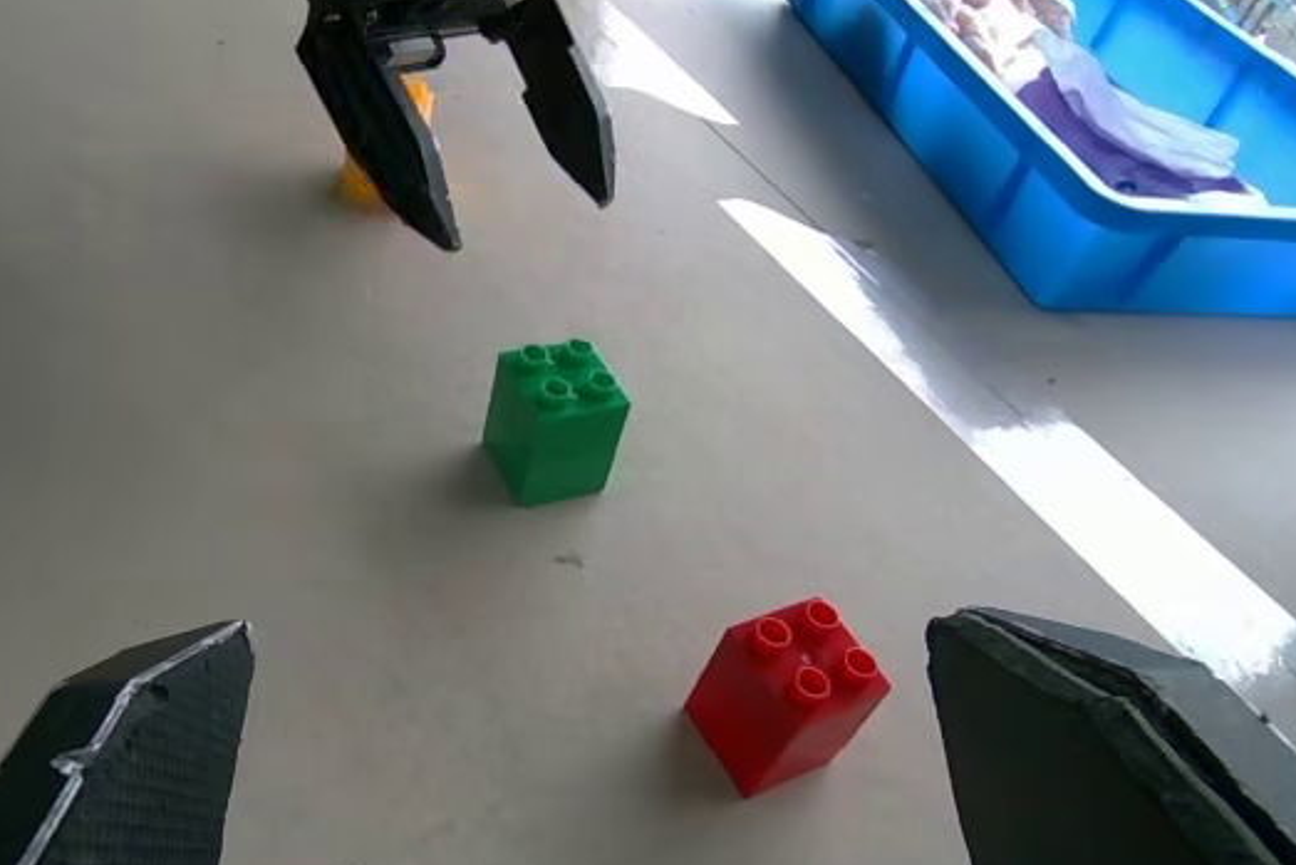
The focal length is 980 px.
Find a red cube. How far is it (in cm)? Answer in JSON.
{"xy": [786, 690], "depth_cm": 22.6}
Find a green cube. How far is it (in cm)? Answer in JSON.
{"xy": [556, 417], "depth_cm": 28.1}
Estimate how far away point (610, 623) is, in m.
0.275
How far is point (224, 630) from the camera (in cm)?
9.6
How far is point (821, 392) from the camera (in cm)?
36.9
